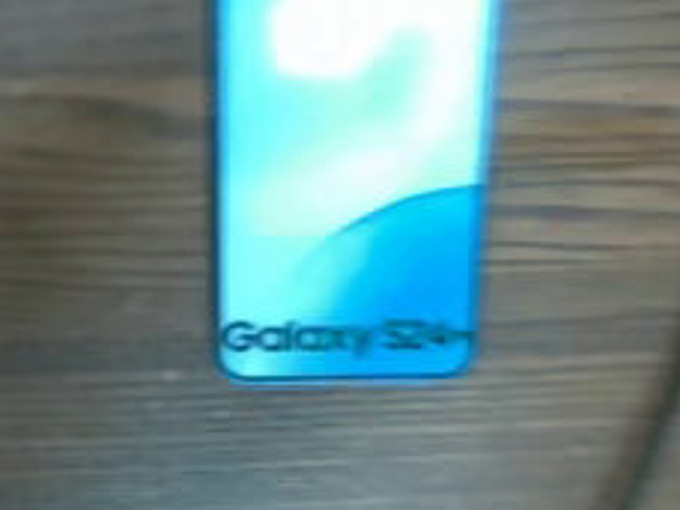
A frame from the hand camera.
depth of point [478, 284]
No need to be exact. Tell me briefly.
In camera coordinates, point [478, 284] has a depth of 28 cm.
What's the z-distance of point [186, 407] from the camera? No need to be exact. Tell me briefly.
Relative to the camera, point [186, 407] sits at a depth of 28 cm.
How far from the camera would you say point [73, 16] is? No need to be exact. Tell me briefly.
Along the camera's viewing axis, point [73, 16] is 26 cm out.
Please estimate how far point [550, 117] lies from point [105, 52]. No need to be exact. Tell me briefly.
The segment joining point [550, 117] and point [105, 52] has a length of 12 cm.
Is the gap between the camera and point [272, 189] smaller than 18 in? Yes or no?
Yes.
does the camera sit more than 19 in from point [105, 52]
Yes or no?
No.
